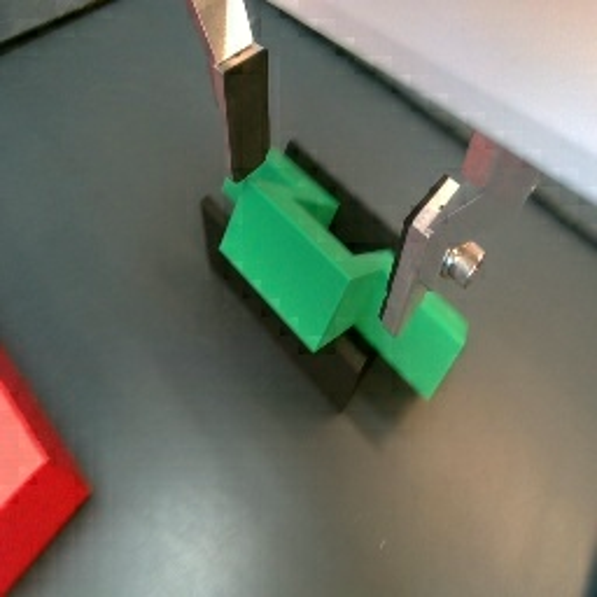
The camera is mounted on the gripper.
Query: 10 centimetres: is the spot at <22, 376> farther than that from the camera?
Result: yes
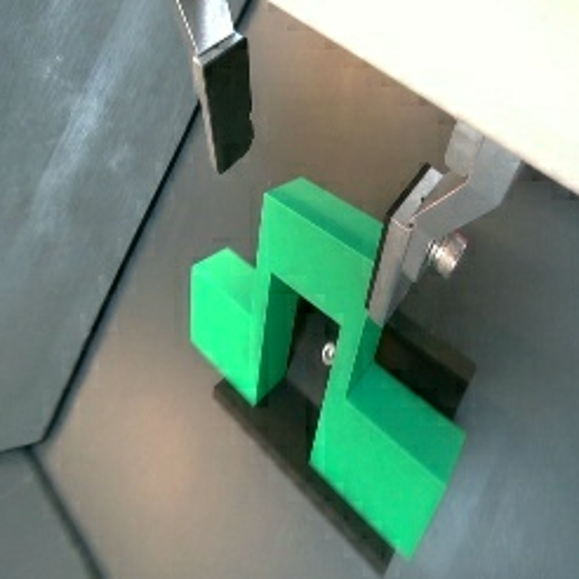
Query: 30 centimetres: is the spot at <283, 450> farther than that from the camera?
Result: no
